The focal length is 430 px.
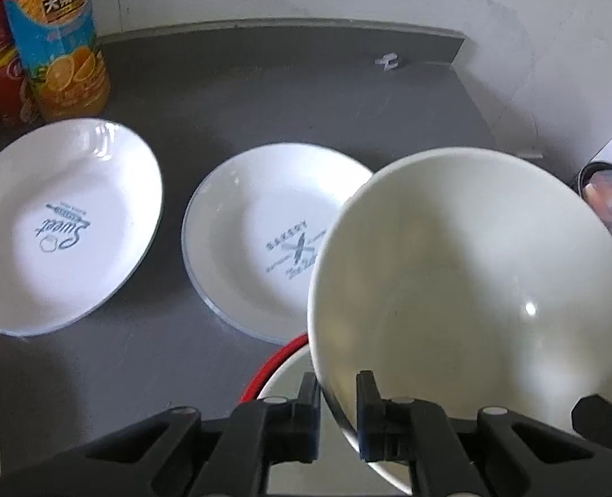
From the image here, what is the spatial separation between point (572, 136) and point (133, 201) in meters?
0.869

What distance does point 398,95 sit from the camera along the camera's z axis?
0.474 metres

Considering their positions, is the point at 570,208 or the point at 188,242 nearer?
the point at 570,208

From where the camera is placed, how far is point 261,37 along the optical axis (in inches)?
17.40

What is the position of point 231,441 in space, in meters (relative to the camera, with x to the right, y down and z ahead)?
(-0.015, 0.038, 0.077)

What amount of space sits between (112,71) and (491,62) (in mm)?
524

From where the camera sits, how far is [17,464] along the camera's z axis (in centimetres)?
23.7

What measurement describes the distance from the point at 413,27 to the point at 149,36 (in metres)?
0.319

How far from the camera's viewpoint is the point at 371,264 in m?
0.181

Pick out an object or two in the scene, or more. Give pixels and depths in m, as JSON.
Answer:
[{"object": "large cream-white glazed bowl", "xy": [476, 288], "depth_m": 0.203}, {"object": "orange juice bottle", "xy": [52, 9], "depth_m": 0.266}, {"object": "dark grey countertop", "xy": [243, 89], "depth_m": 0.441}]

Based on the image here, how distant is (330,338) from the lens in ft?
0.514

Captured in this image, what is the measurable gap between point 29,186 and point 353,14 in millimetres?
402

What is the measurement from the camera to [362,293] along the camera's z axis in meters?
0.179

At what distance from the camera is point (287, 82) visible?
45.6cm

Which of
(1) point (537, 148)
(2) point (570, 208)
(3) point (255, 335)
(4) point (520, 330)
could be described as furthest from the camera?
(1) point (537, 148)

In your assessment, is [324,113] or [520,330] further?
[324,113]

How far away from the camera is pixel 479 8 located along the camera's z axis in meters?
0.462

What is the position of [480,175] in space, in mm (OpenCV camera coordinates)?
(79, -35, 181)
